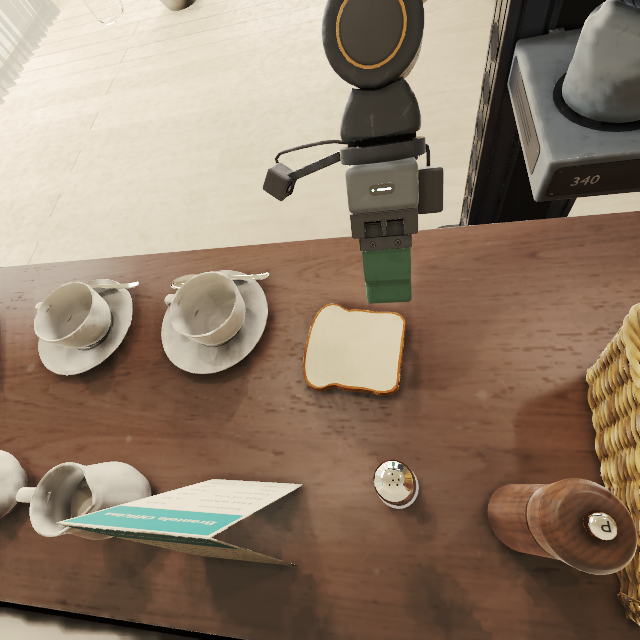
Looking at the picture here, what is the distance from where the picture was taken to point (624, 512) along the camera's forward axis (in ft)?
0.675

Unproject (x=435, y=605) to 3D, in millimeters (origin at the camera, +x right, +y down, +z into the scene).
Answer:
(102, 253, 337)

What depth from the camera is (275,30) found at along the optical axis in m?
2.536

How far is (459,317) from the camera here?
1.466ft

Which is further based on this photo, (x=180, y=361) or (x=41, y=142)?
(x=41, y=142)

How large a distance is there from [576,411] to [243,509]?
1.082 feet

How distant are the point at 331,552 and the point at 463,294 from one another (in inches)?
12.44

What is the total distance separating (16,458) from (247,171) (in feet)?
5.841

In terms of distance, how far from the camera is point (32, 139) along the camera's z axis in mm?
2612

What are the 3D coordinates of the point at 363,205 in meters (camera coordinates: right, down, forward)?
(0.034, -0.088, 0.294)

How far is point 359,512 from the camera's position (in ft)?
1.253

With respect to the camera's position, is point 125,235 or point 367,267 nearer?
point 367,267

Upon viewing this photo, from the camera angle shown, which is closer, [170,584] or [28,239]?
[170,584]

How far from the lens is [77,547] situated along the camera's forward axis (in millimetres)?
428

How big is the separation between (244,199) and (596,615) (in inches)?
75.10

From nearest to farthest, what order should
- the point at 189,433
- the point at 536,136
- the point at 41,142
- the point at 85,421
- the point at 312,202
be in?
1. the point at 189,433
2. the point at 85,421
3. the point at 536,136
4. the point at 312,202
5. the point at 41,142

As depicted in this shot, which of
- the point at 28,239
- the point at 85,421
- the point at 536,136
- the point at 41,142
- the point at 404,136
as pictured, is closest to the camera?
the point at 404,136

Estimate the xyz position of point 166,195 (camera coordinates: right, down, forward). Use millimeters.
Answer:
(-827, -671, 2054)

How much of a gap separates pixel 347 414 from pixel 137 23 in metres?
3.880

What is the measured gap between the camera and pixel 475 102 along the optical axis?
185.3cm

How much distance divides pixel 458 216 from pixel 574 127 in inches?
42.90

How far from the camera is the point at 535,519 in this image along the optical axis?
0.228m

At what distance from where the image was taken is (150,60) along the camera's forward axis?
2729mm
